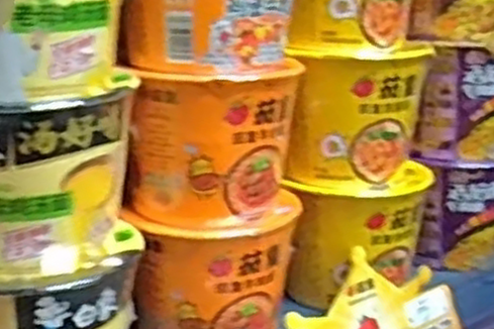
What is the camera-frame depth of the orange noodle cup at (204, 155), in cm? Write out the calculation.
Edge pixels: (130, 144), (289, 144)
Physical size across the view ~ 11.1 cm
Apparent size = 289 - 130 = 159 px
Focal length ~ 780 px
Distance = focal length * physical size / apparent size = 780 * 11.1 / 159 = 54.5 cm
